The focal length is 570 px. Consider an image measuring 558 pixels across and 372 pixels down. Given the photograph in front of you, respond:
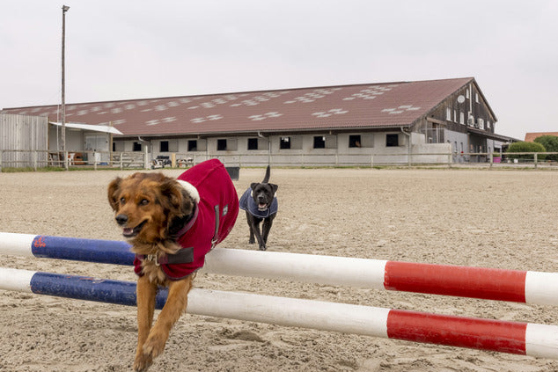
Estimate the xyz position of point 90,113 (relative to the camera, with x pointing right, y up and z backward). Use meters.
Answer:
(-15.78, 6.10, -46.07)

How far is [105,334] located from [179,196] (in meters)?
1.25

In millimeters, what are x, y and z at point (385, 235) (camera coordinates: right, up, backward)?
(1232, -576, -6975)

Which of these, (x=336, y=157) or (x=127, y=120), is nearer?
(x=336, y=157)

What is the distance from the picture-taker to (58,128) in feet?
111

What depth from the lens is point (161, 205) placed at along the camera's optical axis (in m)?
2.45

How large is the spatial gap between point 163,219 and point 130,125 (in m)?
39.3

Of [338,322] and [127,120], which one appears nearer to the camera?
[338,322]

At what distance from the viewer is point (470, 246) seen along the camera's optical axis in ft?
20.2

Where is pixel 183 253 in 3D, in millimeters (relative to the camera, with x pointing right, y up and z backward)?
(-412, -291, -2432)

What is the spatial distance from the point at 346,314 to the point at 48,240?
5.73 feet

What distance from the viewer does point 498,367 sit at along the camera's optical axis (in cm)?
296

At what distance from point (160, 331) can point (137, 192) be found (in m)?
0.60

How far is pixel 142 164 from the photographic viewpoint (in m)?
34.6

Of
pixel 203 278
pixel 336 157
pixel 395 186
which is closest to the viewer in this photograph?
pixel 203 278

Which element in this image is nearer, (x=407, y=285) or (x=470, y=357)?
(x=407, y=285)

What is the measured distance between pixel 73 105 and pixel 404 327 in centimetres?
5168

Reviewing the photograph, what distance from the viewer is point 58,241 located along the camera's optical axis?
318 cm

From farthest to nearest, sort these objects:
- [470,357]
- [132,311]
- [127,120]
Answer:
[127,120] > [132,311] > [470,357]

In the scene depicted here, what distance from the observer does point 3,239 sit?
3372mm

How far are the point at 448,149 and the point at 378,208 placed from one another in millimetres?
24685

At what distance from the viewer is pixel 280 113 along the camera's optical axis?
127ft

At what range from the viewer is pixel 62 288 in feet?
10.0
